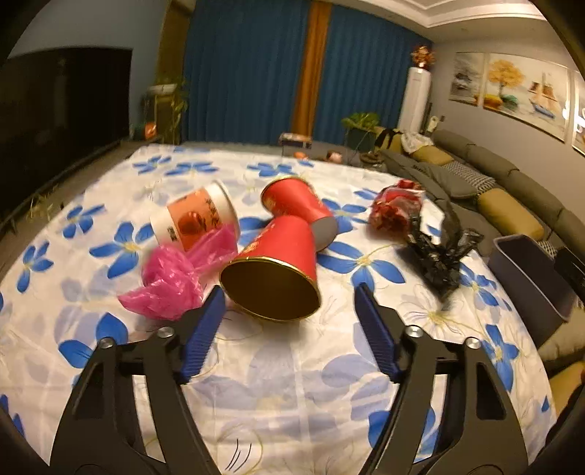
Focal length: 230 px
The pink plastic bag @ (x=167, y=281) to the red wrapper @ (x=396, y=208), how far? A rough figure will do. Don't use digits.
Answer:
eleven inches
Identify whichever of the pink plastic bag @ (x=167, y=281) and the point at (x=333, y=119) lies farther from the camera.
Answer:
the point at (x=333, y=119)
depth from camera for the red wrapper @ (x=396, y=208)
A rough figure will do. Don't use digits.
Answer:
eleven inches
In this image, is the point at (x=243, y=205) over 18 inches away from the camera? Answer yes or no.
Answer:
no
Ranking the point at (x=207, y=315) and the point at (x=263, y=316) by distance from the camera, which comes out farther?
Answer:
the point at (x=263, y=316)
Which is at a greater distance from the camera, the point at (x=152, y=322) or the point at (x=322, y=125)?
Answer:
the point at (x=322, y=125)
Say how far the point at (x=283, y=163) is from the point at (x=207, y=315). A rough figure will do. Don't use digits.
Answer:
eighteen inches
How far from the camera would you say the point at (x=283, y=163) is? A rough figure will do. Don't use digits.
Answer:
twenty inches
